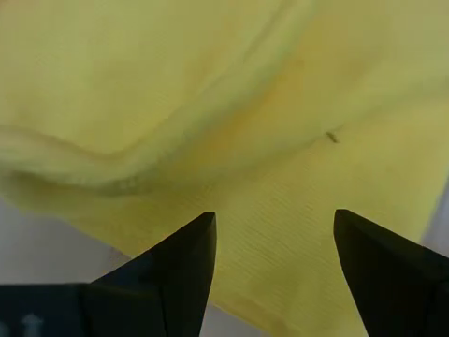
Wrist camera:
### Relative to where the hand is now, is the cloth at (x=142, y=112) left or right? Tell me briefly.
Left, that's it.

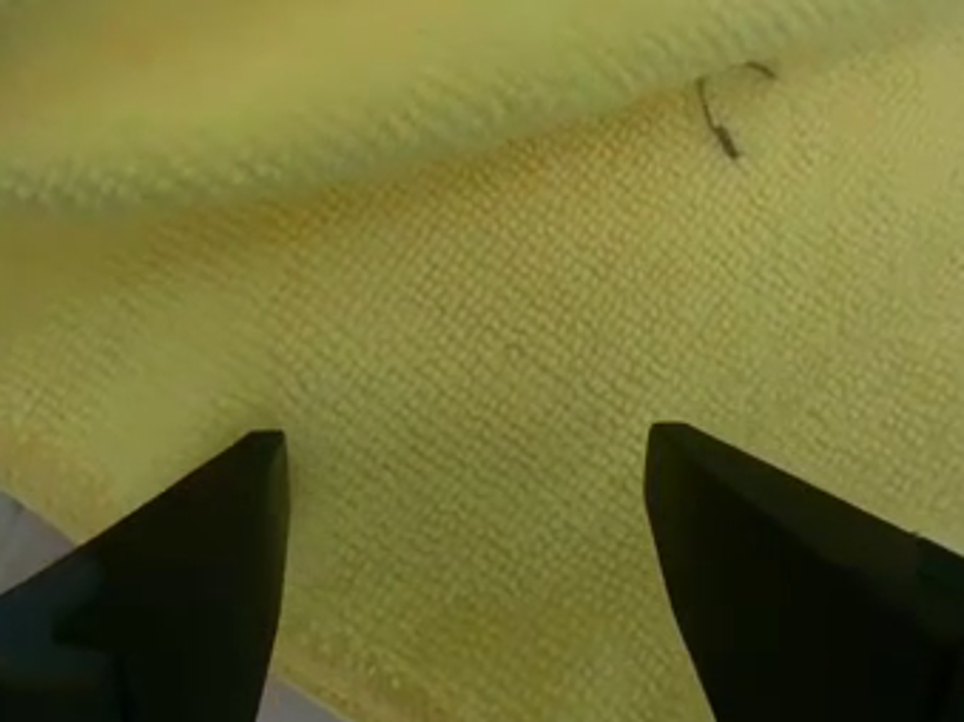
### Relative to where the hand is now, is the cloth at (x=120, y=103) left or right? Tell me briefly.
Left, that's it.

